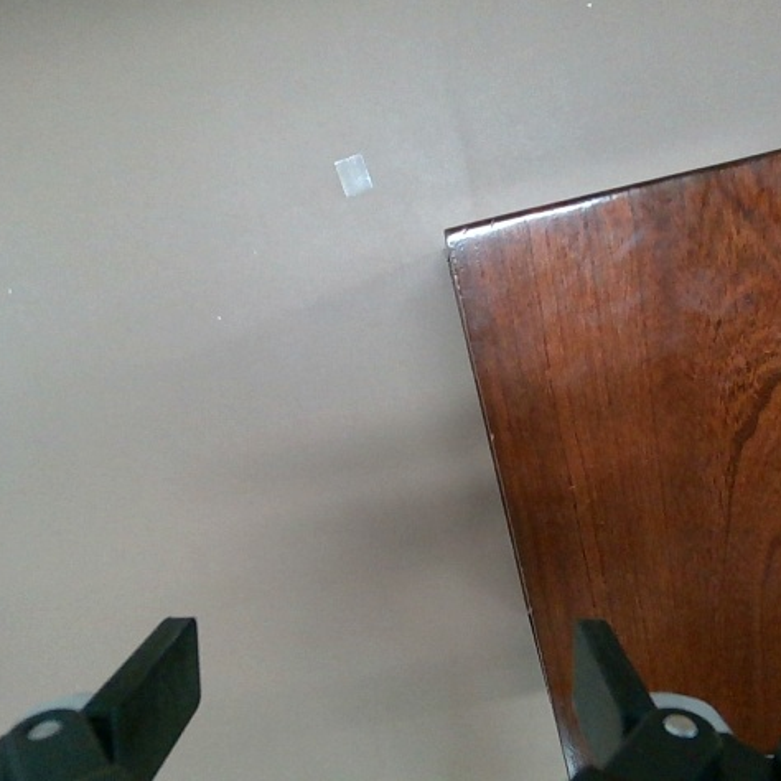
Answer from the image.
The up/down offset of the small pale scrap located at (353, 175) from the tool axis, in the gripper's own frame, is 209 mm up.
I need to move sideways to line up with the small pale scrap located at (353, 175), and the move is 51 mm left.
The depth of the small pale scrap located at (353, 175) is 526 mm.
